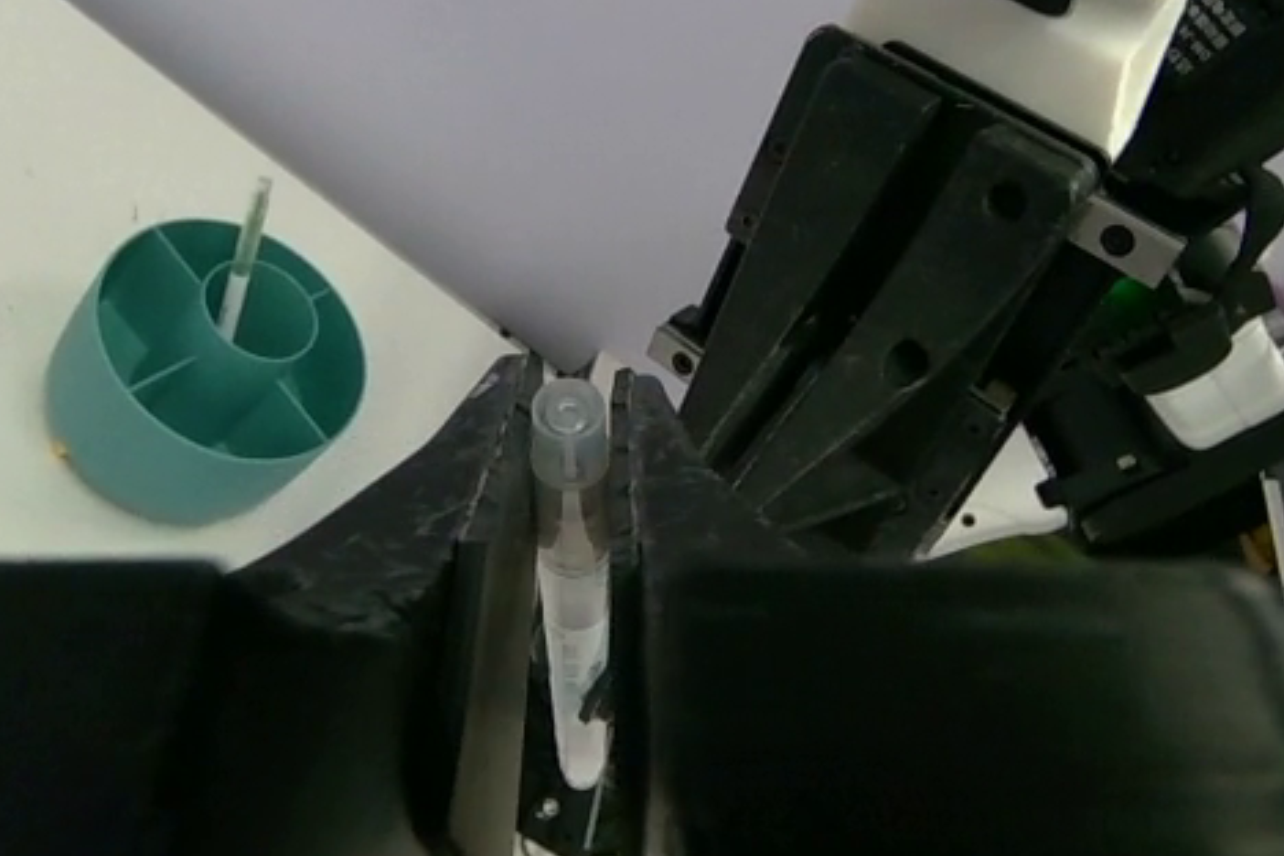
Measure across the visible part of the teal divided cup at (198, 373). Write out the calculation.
Real span ~ 16.1 cm
Edges: (97, 488), (301, 258)
Span in pixels = sqrt((301 - 97)**2 + (488 - 258)**2) = 307 px
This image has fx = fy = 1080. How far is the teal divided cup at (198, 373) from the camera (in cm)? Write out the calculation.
Depth = focal length * real span / span in pixels = 1080 * 16.1 / 307 = 56.6 cm
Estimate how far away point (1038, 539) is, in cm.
55.5
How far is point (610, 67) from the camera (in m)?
0.753
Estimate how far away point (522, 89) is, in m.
0.774
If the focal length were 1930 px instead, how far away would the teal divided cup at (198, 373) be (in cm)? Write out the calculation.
Depth = focal length * real span / span in pixels = 1930 * 16.1 / 307 = 101.2 cm
